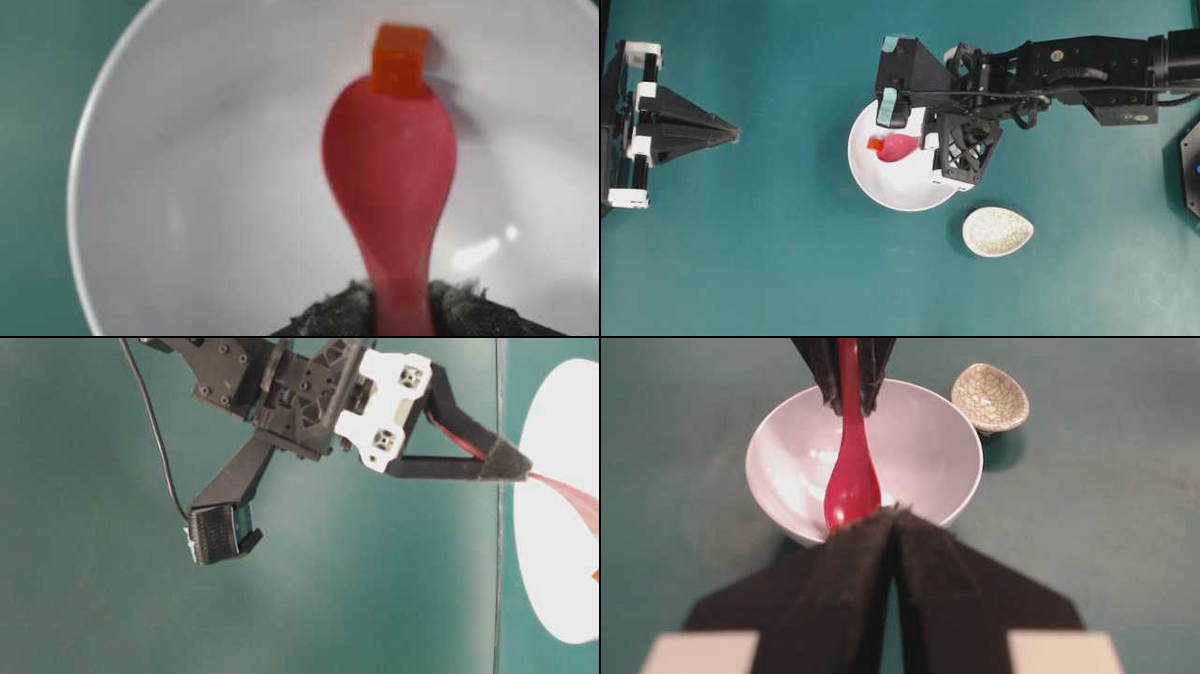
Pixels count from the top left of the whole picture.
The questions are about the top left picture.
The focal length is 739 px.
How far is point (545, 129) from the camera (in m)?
0.22
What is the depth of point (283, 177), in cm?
24.0
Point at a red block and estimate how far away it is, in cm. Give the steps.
Position in the image: (399, 59)
Edges: (372, 59), (425, 63)
Size in pixels = sqrt((425 - 372)**2 + (63 - 59)**2) = 53 px
True size ~ 1.4 cm
Distance = focal length * true size / size in pixels = 739 * 1.4 / 53 = 19.5 cm
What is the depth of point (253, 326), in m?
0.23
